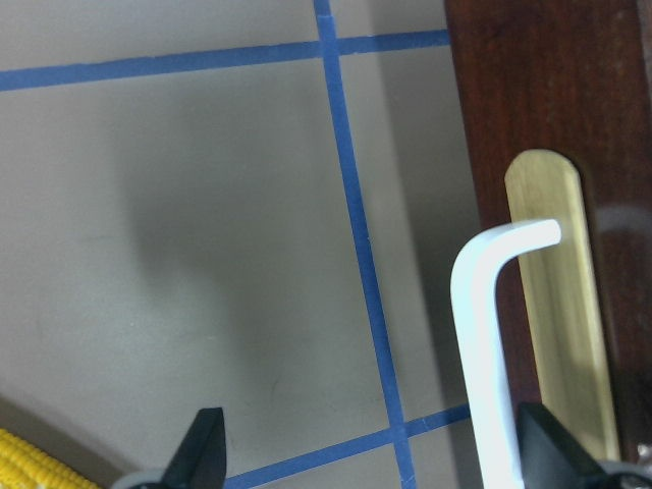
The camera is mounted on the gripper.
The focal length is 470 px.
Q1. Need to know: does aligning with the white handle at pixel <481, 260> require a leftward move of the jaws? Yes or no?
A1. no

